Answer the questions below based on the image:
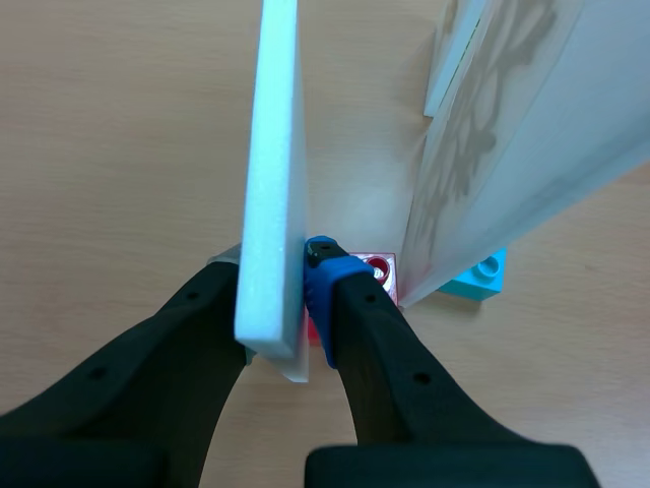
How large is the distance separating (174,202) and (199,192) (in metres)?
0.013

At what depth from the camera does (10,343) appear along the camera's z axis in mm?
168

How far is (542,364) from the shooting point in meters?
0.169

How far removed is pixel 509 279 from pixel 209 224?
14.1 centimetres

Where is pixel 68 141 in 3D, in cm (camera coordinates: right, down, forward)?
(-13.4, -5.1, 20.0)

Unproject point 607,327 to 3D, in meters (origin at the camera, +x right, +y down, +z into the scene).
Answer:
(0.123, 0.038, 0.175)

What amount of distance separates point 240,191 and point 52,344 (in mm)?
105

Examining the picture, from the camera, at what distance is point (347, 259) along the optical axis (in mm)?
108

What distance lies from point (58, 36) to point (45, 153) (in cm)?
7.7

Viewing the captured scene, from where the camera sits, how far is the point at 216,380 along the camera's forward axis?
0.097 m

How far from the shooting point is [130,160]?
0.198 metres

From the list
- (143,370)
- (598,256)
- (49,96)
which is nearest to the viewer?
(143,370)

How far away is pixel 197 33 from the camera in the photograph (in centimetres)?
22.6

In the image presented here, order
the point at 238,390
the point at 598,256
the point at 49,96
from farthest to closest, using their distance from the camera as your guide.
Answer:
the point at 49,96 → the point at 598,256 → the point at 238,390

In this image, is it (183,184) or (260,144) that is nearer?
(260,144)

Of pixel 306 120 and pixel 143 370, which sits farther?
pixel 306 120

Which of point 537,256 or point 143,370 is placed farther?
point 537,256

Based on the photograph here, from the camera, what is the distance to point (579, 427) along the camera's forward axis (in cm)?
16.0

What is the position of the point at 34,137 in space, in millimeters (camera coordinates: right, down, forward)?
(-153, -54, 201)

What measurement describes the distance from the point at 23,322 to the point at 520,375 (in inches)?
8.49

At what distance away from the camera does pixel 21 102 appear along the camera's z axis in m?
0.208

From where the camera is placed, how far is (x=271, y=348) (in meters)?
0.079

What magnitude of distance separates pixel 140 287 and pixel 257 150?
125 millimetres
